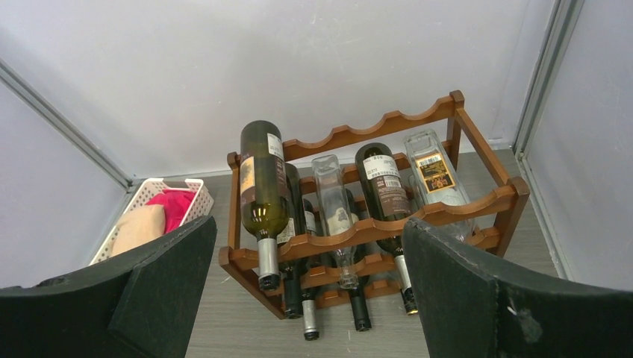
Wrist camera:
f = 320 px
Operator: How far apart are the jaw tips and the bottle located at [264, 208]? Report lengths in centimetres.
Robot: 33.1 cm
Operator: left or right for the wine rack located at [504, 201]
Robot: right
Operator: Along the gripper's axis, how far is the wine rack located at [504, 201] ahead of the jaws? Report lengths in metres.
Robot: 0.172 m
